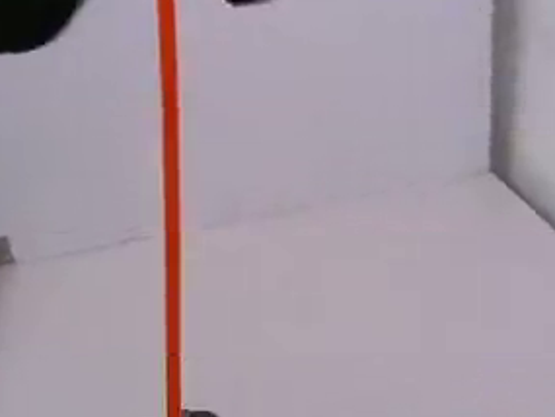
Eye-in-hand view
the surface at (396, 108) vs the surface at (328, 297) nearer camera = The surface at (328, 297).
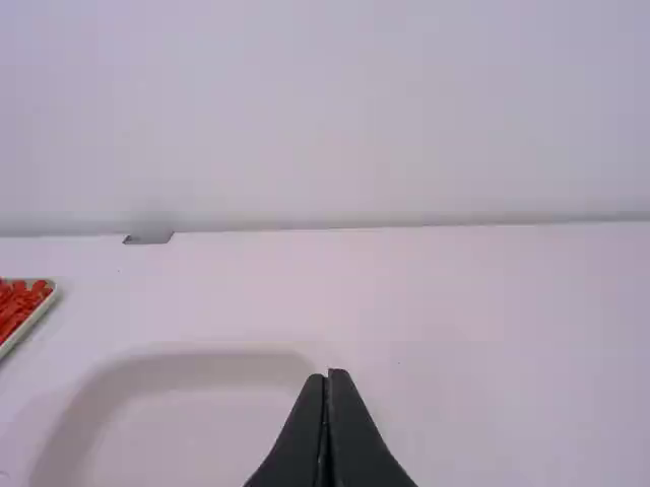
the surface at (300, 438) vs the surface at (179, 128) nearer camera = The surface at (300, 438).
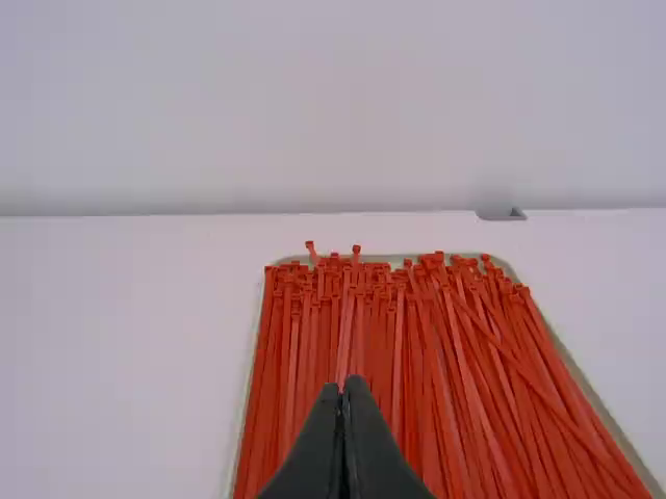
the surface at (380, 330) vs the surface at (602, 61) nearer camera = The surface at (380, 330).
